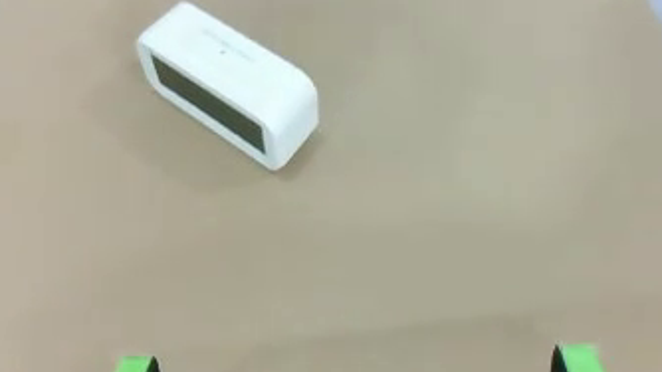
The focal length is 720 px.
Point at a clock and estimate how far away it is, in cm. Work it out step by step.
Position in the image: (226, 84)
Edges: (150, 28), (308, 136)
Size in pixels = √((308 − 150)² + (136 − 28)²) = 191 px
True size ≈ 14.0 cm
Distance = focal length × true size ÷ size in pixels = 720 × 14.0 ÷ 191 = 52.8 cm
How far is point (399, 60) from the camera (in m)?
0.579
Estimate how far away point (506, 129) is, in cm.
54.8
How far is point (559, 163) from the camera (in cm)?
53.4
